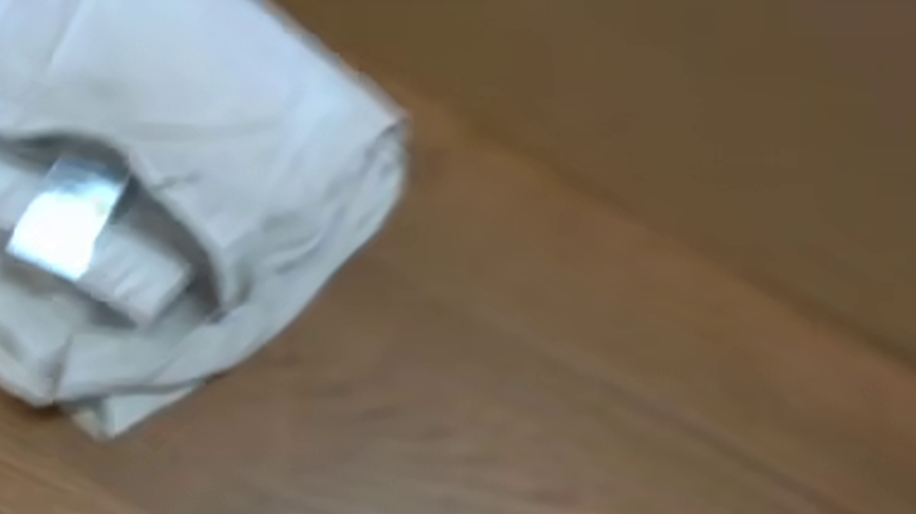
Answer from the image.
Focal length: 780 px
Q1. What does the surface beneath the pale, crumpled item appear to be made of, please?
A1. Brown wood

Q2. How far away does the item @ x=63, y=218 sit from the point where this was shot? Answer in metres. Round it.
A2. ~0.38 metres.

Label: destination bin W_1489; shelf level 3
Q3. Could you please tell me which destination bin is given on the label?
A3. The destination bin on the label is W_1489.

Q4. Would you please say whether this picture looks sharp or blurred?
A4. Blurred

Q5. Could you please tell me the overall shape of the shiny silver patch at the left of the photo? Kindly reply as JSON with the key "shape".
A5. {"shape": "roughly rectangular"}

